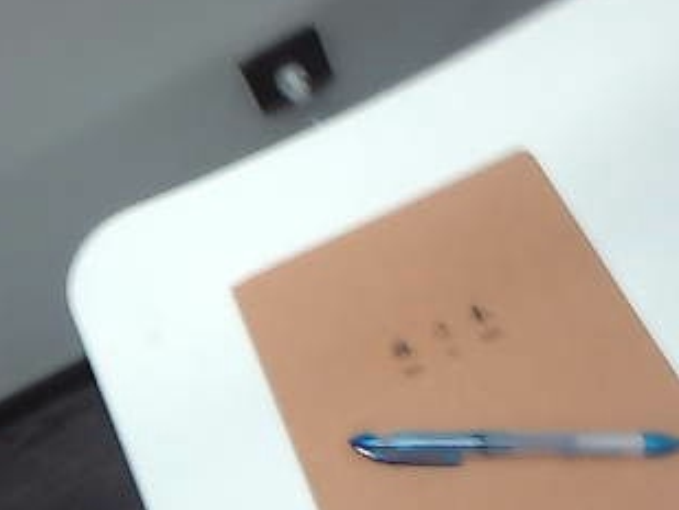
Looking at this photo, is the small dark wall socket located at (286, 73) farther from the camera than the pen located at (517, 445)? Write 1 for yes and 0 for no.
Answer:
1
Let me know how far beyond the spot at (633, 216) the spot at (310, 75) sits along the viewing direction. Give it in m. Roughly is fine.
Answer:
0.53 m
Estimate depth: the spot at (423, 31). Give it in m. Roughly is fine.
Answer:
1.08 m
Tell me the distance between the camera and the spot at (559, 420). Give it in m. Roughly is fine.
Answer:
0.47 m
